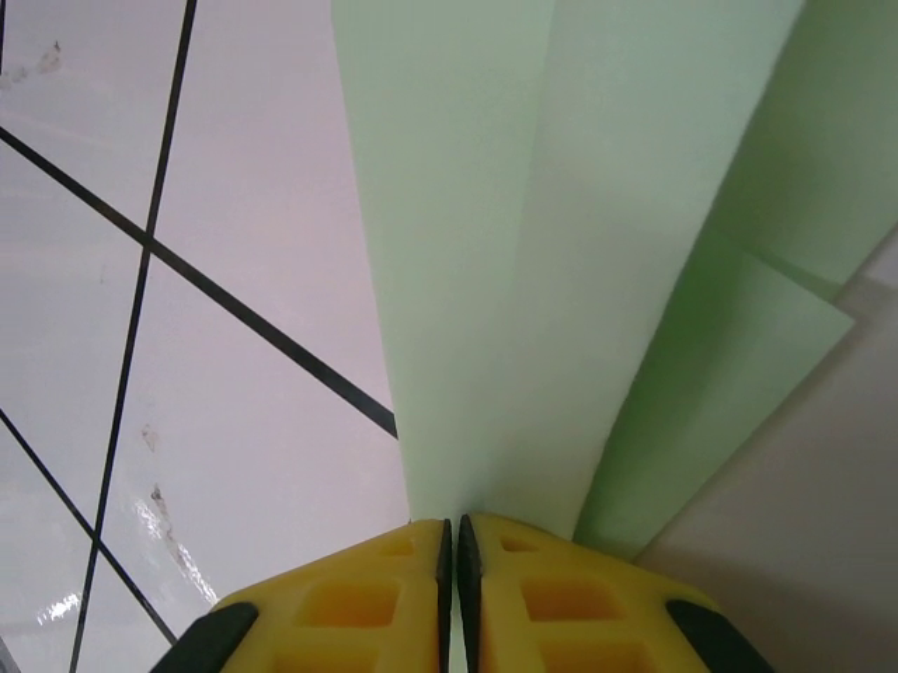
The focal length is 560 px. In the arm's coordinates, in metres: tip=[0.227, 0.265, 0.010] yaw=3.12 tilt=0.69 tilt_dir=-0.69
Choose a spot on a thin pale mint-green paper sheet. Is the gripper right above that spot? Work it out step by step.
Thin pale mint-green paper sheet: at (525, 269)
Spot straight below the gripper: (460, 546)
Offset right in the image ≈ 0.013 m
Offset up in the image ≈ 0.045 m
Image right, in the arm's axes = (cos(yaw), sin(yaw)) = (cos(3.12), sin(3.12)) = (-1.000, 0.022)
Image up, in the arm's axes = (-sin(yaw), cos(yaw)) = (-0.022, -1.000)
Move = offset right × image right + offset up × image up = 0.013 × (-1.000, 0.022) + 0.045 × (-0.022, -1.000) = (-0.014, -0.045) m
New position = tip + move = (0.227, 0.265) + (-0.014, -0.045) = (0.213, 0.220) m
Distance to move = √((-0.014)² + (-0.045)²) = 0.047 m
Lined up (within 0.02 m)? 0.047 ≥ 0.02, so no
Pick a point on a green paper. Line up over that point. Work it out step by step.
Green paper: at (808, 195)
Spot straight below the gripper: (460, 546)
Offset right in the image ≈ 0.049 m
Offset up in the image ≈ 0.052 m
Image right, in the arm's axes = (cos(yaw), sin(yaw)) = (cos(3.12), sin(3.12)) = (-1.000, 0.022)
Image up, in the arm's axes = (-sin(yaw), cos(yaw)) = (-0.022, -1.000)
Move = offset right × image right + offset up × image up = 0.049 × (-1.000, 0.022) + 0.052 × (-0.022, -1.000) = (-0.050, -0.051) m
New position = tip + move = (0.227, 0.265) + (-0.050, -0.051) = (0.177, 0.214) m
Distance to move = √((-0.050)² + (-0.051)²) = 0.071 m
Lined up before moving (within 0.02 m)? 0.071 ≥ 0.02, so no
